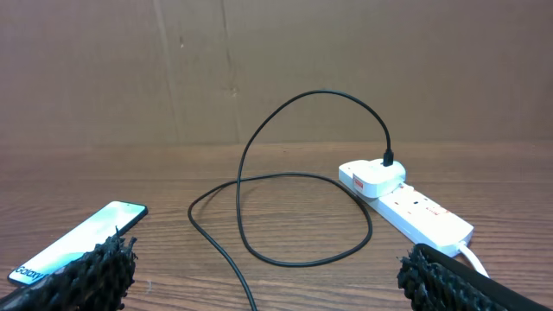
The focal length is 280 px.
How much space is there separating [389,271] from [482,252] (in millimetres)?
113

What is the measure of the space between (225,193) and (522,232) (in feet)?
1.326

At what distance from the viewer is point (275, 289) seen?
293 mm

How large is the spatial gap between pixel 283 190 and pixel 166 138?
36.3 centimetres

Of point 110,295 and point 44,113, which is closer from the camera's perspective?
point 110,295

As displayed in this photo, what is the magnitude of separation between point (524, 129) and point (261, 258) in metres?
0.592

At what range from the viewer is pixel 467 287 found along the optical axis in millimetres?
68

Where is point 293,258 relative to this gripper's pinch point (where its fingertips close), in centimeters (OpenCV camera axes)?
(2.3, 8.8, 23.4)

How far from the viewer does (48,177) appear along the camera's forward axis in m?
0.567

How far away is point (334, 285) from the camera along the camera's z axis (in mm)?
292

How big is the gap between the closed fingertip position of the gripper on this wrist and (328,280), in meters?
0.234

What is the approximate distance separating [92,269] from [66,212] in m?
0.477

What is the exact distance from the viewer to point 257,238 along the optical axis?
0.365 m

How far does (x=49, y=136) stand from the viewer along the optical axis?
2.365 feet

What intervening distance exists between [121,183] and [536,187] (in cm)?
68.7

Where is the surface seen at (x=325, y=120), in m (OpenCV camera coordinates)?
(0.111, -0.073, 0.608)

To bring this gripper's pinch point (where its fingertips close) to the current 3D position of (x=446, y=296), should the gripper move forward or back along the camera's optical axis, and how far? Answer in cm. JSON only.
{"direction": "back", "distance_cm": 1.7}

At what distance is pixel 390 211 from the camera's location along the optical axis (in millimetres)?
366

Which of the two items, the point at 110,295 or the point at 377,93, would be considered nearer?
the point at 110,295

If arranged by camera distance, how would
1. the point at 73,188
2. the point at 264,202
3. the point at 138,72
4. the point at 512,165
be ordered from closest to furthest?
the point at 264,202
the point at 512,165
the point at 73,188
the point at 138,72

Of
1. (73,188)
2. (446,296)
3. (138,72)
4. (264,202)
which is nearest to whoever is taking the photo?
(446,296)

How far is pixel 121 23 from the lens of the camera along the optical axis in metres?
0.581

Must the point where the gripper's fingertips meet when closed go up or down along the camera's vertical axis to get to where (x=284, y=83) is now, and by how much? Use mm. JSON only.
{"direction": "up", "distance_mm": 183}

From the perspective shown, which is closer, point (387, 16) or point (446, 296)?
point (446, 296)

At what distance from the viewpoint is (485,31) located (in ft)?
1.640

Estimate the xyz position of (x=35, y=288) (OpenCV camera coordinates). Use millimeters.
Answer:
(-54, 30, 63)

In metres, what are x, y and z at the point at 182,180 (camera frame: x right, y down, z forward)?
(-0.169, 0.048, 0.519)
